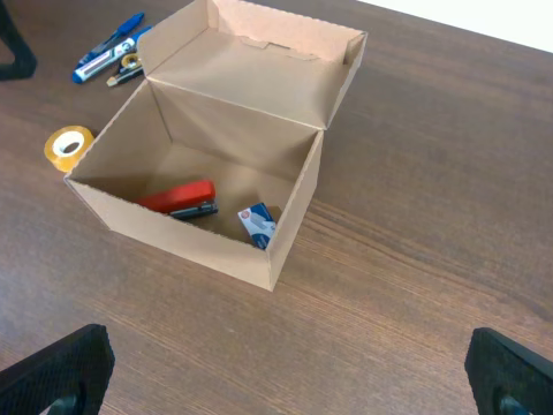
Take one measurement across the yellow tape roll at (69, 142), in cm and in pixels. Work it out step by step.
Real size ≈ 5.4 cm
Opposite edges: (53, 163), (80, 127)
Size in pixels = √((80 − 53)² + (163 − 127)²) = 45 px
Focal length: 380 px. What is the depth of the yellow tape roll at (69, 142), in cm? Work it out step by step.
Depth = focal length × real size ÷ size in pixels = 380 × 5.4 ÷ 45 = 45.6 cm
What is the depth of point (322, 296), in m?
0.37
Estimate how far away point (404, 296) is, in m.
0.37
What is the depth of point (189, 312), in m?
0.36
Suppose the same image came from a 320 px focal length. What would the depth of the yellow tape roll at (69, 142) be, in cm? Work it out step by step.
Depth = focal length × real size ÷ size in pixels = 320 × 5.4 ÷ 45 = 38.4 cm
